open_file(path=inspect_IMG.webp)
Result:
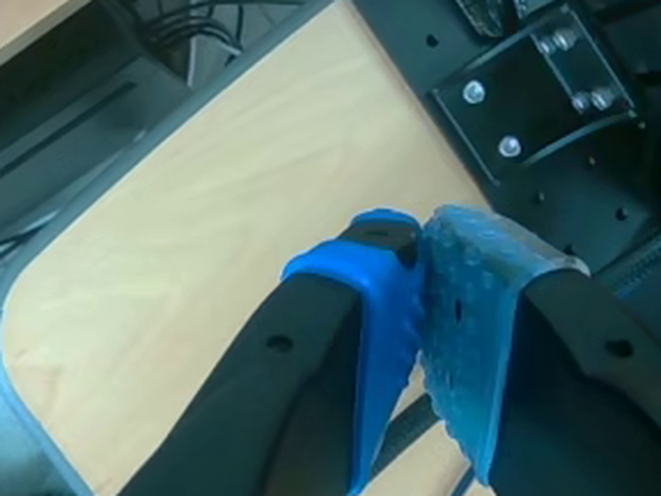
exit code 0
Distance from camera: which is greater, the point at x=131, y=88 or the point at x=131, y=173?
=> The point at x=131, y=88.
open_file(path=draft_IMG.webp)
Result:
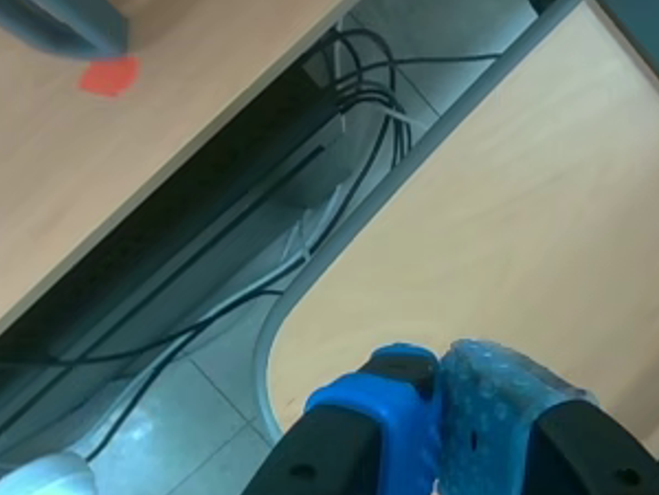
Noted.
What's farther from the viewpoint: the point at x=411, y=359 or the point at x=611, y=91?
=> The point at x=611, y=91.
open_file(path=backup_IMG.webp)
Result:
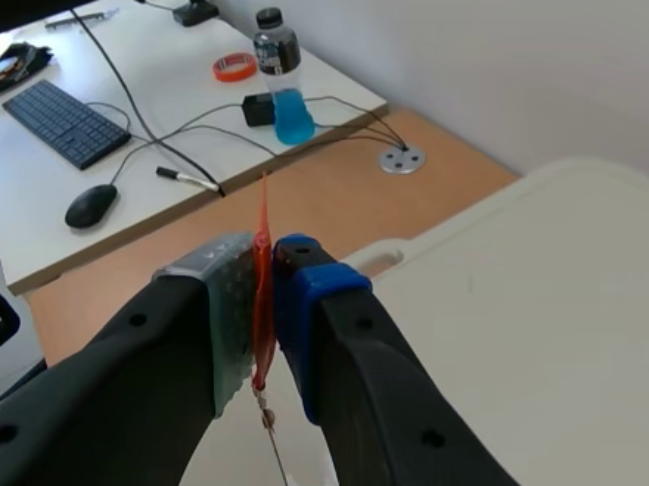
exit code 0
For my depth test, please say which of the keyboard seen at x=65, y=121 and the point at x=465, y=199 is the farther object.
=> The keyboard seen at x=65, y=121.
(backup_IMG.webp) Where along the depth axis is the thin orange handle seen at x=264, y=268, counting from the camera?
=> 123 mm.
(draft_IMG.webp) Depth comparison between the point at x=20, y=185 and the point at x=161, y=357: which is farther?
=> The point at x=161, y=357.
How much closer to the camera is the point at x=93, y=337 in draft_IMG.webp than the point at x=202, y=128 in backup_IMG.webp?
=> 483 mm.
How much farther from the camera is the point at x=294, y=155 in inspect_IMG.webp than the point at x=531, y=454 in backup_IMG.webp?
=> 76 mm.
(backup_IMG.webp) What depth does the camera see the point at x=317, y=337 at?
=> 101 mm.
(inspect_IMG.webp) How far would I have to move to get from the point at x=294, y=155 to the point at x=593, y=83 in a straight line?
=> 139 mm.
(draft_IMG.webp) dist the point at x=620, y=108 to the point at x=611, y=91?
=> 9 mm.
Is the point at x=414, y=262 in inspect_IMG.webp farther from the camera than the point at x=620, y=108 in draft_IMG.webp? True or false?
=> False.
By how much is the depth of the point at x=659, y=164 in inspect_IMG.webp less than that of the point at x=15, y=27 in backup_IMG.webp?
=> 738 mm.
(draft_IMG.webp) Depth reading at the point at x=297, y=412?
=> 400 mm.
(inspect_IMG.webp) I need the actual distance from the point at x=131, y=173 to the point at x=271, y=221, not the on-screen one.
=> 69 mm.
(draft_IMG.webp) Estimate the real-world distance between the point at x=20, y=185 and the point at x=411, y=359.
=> 343 mm.
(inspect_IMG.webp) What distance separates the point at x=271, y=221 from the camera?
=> 429 mm.
